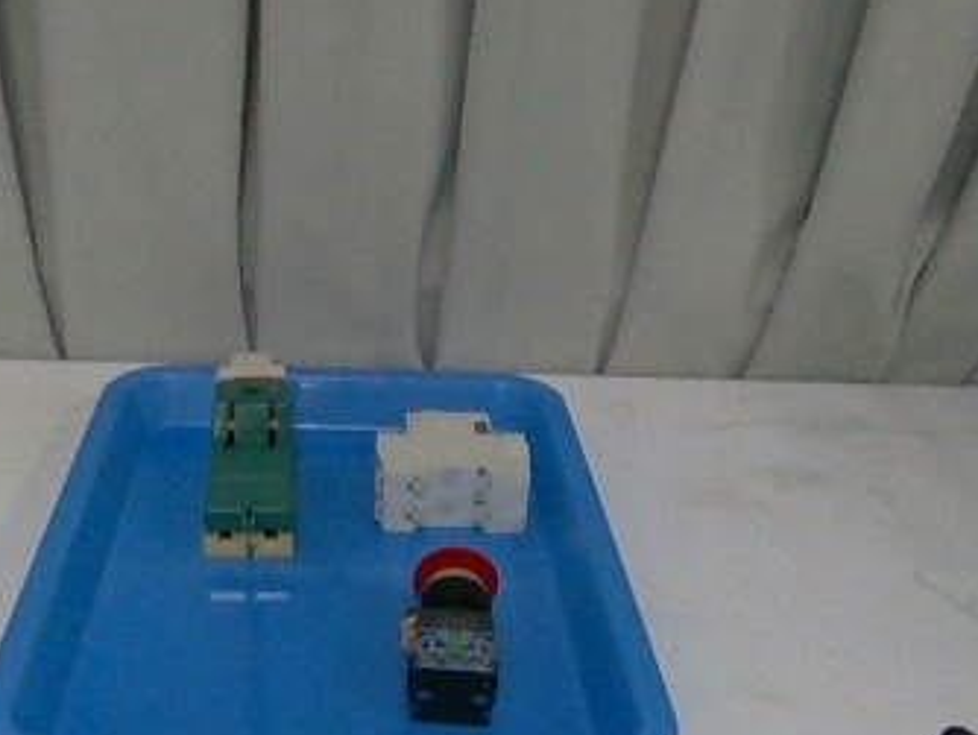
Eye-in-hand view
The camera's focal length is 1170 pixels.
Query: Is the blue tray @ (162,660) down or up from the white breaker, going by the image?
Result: Down.
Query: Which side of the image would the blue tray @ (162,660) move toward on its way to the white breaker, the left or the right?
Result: Right.
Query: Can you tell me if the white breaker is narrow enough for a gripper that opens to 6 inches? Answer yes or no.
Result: Yes.
